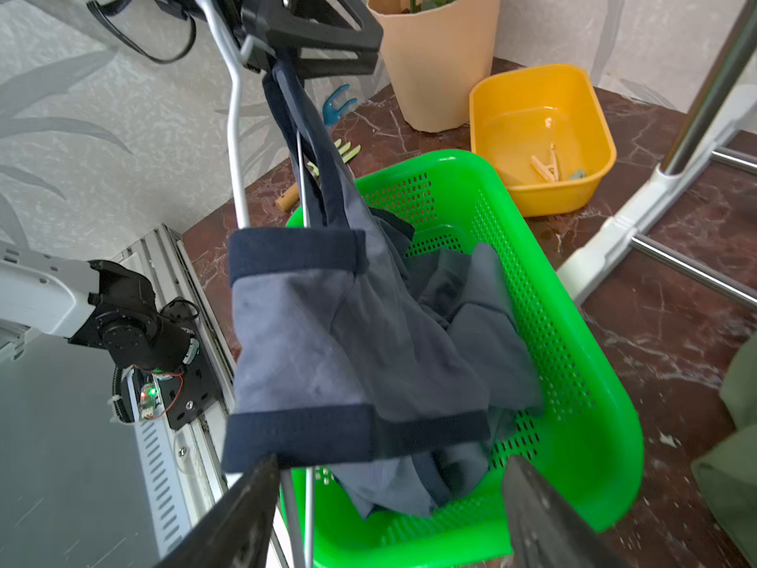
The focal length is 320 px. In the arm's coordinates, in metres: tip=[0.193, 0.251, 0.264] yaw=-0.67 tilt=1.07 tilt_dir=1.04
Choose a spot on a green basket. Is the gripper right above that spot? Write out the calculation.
Green basket: at (444, 190)
Going straight down, the gripper lands at: (453, 501)
Offset right in the image ≈ 0.024 m, after correcting for the viewing angle (in raw pixels, the point is left of the landing spot)
Offset up in the image ≈ 0.324 m
Image right, in the arm's axes = (cos(yaw), sin(yaw)) = (cos(-0.67), sin(-0.67)) = (0.784, -0.621)
Image up, in the arm's axes = (-sin(yaw), cos(yaw)) = (0.621, 0.784)
Move = offset right * image right + offset up * image up = 0.024 * (0.784, -0.621) + 0.324 * (0.621, 0.784) = (0.220, 0.239) m
Goal = tip + move = (0.193, 0.251) + (0.220, 0.239) = (0.413, 0.490) m
Distance to move = sqrt(0.220^2 + 0.239^2) = 0.325 m
Lined up (within 0.02 m)? 0.325 >= 0.02, so no
